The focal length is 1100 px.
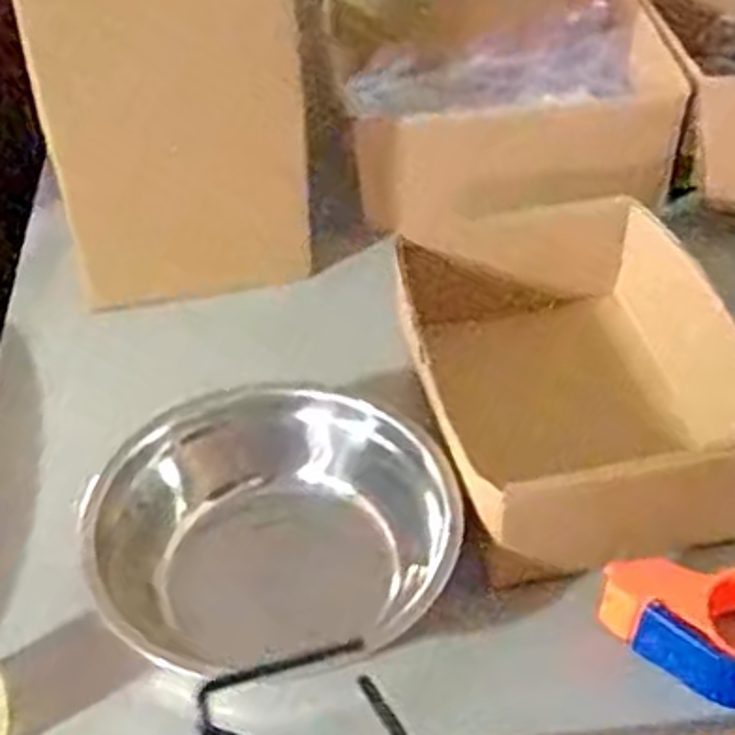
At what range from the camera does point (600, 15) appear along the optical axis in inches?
48.48

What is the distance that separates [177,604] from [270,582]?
0.222 ft

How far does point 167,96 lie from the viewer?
3.060ft

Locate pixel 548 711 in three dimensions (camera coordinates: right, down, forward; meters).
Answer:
(0.148, 0.281, 0.873)

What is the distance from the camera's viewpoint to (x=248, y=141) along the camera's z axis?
3.172 feet

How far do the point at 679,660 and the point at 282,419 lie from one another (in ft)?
1.064

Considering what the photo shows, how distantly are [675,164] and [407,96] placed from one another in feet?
1.004

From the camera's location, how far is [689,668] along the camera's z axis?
2.302 feet

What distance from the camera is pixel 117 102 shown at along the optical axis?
91.7 cm

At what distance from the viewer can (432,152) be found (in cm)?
104.5

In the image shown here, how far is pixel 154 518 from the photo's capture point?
0.789 metres

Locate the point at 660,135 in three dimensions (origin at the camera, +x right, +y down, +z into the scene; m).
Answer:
(0.288, -0.222, 1.082)

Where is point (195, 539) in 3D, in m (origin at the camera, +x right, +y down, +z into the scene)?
(-0.122, 0.125, 0.792)

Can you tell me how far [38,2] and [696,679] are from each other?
0.677 m

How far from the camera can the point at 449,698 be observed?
88.7 centimetres

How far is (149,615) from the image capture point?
30.58 inches

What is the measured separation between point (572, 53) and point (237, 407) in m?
0.656
